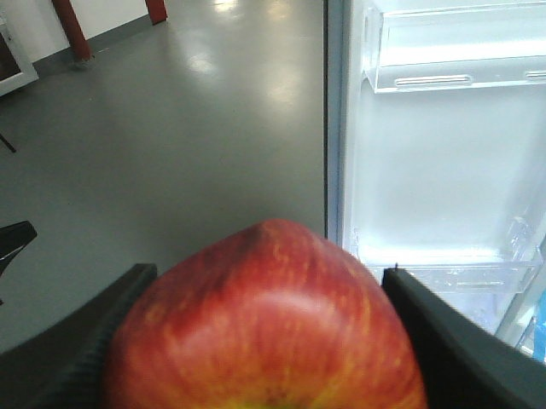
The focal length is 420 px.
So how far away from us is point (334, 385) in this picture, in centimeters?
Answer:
Depth: 7.6 centimeters.
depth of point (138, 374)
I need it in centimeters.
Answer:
I'd estimate 12.5 centimeters.
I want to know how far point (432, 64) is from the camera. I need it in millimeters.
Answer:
I'd say 494 millimeters.
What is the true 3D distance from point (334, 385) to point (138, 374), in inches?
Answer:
roughly 2.8 inches
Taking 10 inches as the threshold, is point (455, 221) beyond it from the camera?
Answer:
yes
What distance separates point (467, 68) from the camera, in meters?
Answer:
About 0.484 meters from the camera.
